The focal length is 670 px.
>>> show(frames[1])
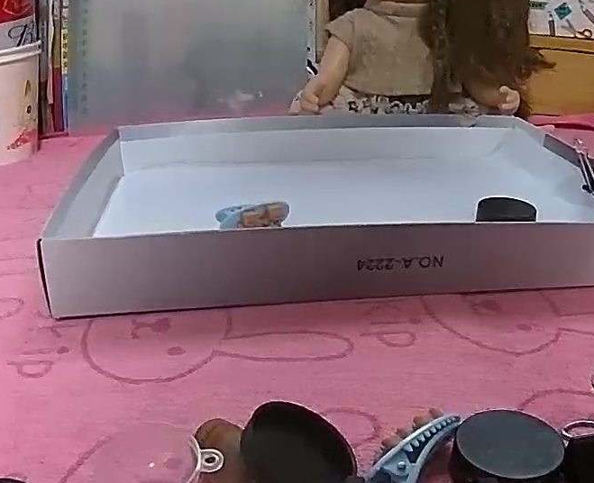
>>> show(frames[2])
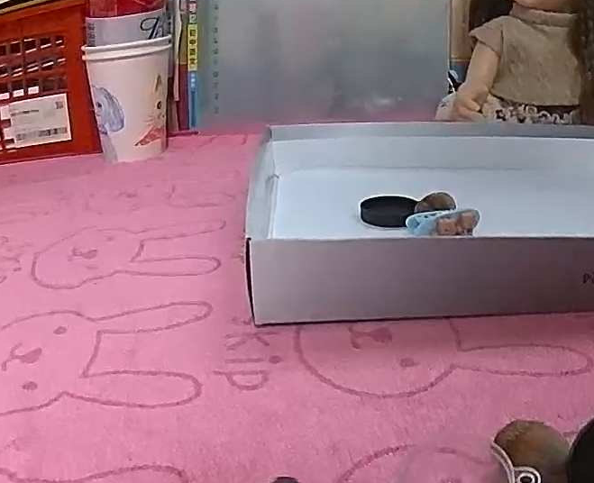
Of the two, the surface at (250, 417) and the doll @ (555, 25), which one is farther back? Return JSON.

{"estimate": "doll @ (555, 25)"}

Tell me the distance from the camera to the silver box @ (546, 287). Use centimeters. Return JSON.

{"estimate_cm": 26}

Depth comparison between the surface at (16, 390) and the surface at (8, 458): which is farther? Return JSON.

{"estimate": "surface at (16, 390)"}

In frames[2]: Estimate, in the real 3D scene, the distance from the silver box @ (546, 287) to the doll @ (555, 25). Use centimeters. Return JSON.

{"estimate_cm": 33}

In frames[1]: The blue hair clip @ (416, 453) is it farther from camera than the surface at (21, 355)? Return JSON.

{"estimate": false}

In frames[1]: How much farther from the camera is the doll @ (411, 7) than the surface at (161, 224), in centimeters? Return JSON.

{"estimate_cm": 15}

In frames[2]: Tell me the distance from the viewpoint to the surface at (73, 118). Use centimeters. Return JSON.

{"estimate_cm": 60}

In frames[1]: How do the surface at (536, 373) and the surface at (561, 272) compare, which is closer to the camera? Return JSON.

{"estimate": "surface at (536, 373)"}

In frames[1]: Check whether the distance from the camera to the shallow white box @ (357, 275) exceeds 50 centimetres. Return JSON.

{"estimate": false}

